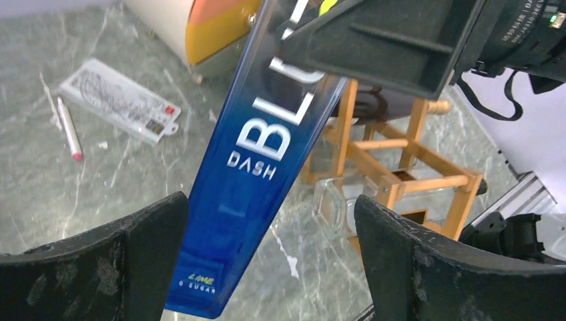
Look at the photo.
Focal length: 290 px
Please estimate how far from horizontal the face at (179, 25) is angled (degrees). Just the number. 82
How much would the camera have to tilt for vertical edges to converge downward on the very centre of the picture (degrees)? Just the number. 26
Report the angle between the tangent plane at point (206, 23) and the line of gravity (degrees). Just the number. 1
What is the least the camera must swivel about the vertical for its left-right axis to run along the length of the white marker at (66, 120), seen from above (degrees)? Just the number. 63
